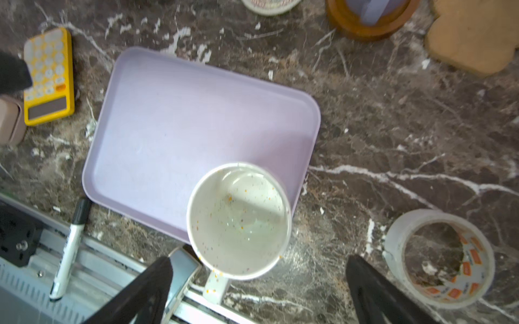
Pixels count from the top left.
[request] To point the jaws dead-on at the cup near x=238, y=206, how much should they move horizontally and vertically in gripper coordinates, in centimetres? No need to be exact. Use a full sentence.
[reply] To line the gripper up with the cup near x=238, y=206 in its own frame, it should move 2 cm to the left and 7 cm down.
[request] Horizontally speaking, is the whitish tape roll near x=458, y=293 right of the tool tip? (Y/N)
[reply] Y
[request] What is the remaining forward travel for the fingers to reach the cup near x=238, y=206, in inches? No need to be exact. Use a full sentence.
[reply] Along where the gripper points, the separation between its tips and the cup near x=238, y=206 is 5 in.
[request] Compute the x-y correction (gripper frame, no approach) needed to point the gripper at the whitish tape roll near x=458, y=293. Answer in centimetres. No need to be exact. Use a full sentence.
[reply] In gripper coordinates, pointing the fingers straight at the whitish tape roll near x=458, y=293 calls for a shift of 22 cm to the right and 12 cm down.
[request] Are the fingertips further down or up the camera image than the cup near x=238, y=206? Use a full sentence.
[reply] The fingertips are further down in the camera image.
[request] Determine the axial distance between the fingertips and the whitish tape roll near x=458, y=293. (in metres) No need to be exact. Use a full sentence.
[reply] In the gripper's forward direction, the gap from the tips to the whitish tape roll near x=458, y=293 measures 0.05 m.
